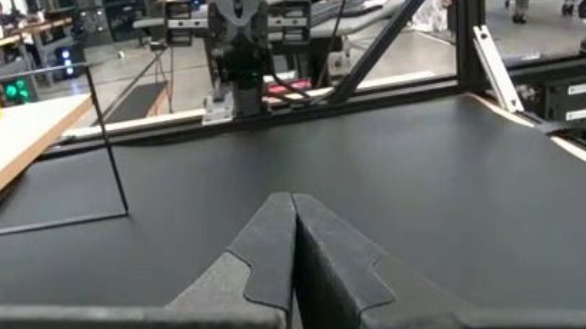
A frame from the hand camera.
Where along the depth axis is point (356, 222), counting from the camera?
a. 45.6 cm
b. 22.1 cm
a
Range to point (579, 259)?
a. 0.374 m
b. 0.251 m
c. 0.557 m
a
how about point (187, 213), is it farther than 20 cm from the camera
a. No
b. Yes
b
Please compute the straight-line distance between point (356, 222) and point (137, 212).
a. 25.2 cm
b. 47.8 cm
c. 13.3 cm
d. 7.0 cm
a
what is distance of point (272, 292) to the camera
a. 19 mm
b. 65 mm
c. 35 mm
b
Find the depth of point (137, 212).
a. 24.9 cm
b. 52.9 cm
b
